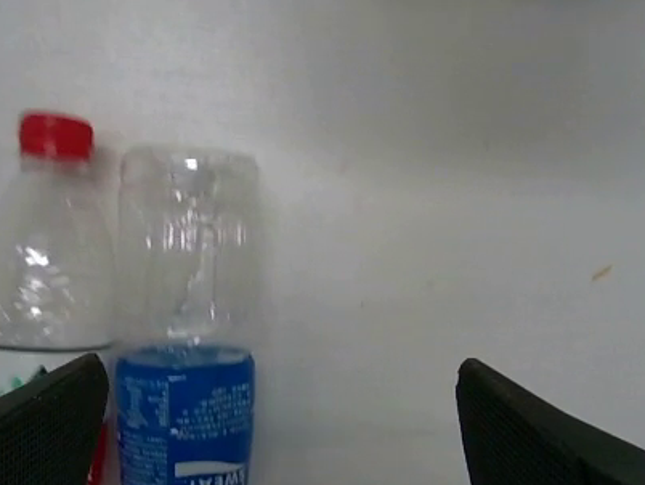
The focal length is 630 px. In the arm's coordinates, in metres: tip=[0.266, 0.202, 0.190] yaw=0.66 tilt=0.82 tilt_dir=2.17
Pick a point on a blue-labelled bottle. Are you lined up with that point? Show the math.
Blue-labelled bottle: at (186, 408)
Spot straight below the gripper: (271, 309)
Gap right in the image ≈ -0.037 m
Gap up in the image ≈ -0.038 m
Image right, in the arm's axes = (cos(yaw), sin(yaw)) = (cos(0.66), sin(0.66)) = (0.790, 0.613)
Image up, in the arm's axes = (-sin(yaw), cos(yaw)) = (-0.613, 0.790)
Move = gap right × image right + gap up × image up = -0.037 × (0.790, 0.613) + (-0.038) × (-0.613, 0.790) = (-0.006, -0.053) m
New position = tip + move = (0.266, 0.202) + (-0.006, -0.053) = (0.260, 0.149) m
Distance to move = √((-0.006)² + (-0.053)²) = 0.053 m
Lined up (within 0.02 m)? 0.053 ≥ 0.02, so no
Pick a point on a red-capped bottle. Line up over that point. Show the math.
Red-capped bottle: at (42, 252)
Spot straight below the gripper: (271, 309)
Gap right in the image ≈ -0.105 m
Gap up in the image ≈ 0.028 m
Image right, in the arm's axes = (cos(yaw), sin(yaw)) = (cos(0.66), sin(0.66)) = (0.790, 0.613)
Image up, in the arm's axes = (-sin(yaw), cos(yaw)) = (-0.613, 0.790)
Move = gap right × image right + gap up × image up = -0.105 × (0.790, 0.613) + 0.028 × (-0.613, 0.790) = (-0.100, -0.042) m
New position = tip + move = (0.266, 0.202) + (-0.100, -0.042) = (0.166, 0.160) m
Distance to move = √((-0.100)² + (-0.042)²) = 0.108 m
Lined up to begin with (within 0.02 m)? 0.108 ≥ 0.02, so no
